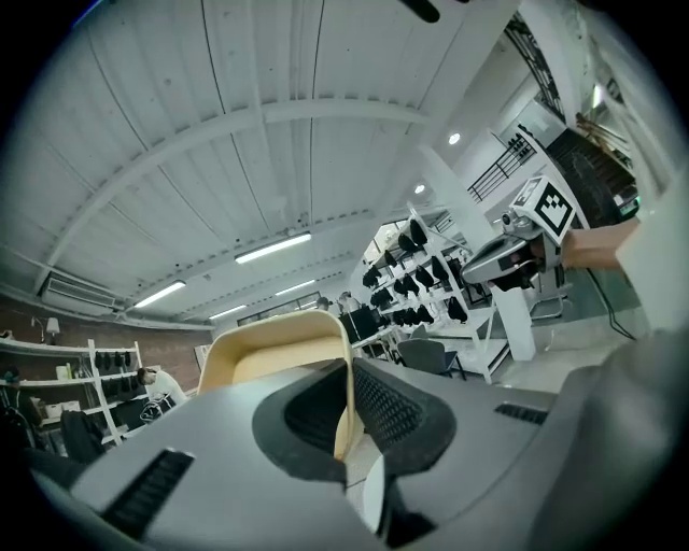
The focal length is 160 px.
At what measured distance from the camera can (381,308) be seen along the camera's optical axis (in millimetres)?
3163

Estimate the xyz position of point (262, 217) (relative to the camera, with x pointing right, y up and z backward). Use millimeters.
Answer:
(-1235, 854, -2154)

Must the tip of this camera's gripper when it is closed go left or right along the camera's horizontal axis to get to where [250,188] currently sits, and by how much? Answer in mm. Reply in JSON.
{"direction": "left", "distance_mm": 1139}

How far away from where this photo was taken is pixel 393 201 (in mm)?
2612

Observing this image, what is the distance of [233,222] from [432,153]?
2.792m

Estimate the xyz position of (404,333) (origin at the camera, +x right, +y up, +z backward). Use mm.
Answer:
(975, -967, -2590)

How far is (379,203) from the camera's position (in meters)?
2.875

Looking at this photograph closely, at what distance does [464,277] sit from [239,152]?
1.940m

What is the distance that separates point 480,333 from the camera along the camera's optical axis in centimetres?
183.7

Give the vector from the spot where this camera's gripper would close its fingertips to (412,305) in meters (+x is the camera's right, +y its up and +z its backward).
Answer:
(0.896, -0.343, -2.005)

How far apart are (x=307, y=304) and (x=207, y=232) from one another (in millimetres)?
3580

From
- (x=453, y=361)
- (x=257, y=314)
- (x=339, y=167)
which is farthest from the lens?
(x=257, y=314)

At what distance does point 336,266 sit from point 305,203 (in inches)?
105.49

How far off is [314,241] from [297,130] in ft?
7.604

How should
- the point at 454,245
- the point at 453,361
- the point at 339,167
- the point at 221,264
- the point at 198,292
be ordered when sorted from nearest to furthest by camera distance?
the point at 453,361 < the point at 454,245 < the point at 339,167 < the point at 221,264 < the point at 198,292

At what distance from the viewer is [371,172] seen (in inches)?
85.55

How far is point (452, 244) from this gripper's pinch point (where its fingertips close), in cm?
188.0

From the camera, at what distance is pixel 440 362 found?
4.132 feet

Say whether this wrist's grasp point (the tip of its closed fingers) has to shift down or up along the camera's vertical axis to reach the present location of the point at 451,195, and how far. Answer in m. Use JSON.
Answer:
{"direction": "up", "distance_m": 0.966}

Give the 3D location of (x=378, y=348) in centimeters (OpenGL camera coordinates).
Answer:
(54.3, -123.4, -262.2)

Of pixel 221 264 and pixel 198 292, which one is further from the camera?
pixel 198 292

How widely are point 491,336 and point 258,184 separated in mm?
3454

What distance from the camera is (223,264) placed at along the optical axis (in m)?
2.382

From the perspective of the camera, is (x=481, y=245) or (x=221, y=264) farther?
(x=221, y=264)

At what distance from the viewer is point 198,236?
180.9cm

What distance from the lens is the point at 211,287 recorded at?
3.209 m

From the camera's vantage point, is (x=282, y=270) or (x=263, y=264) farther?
(x=282, y=270)
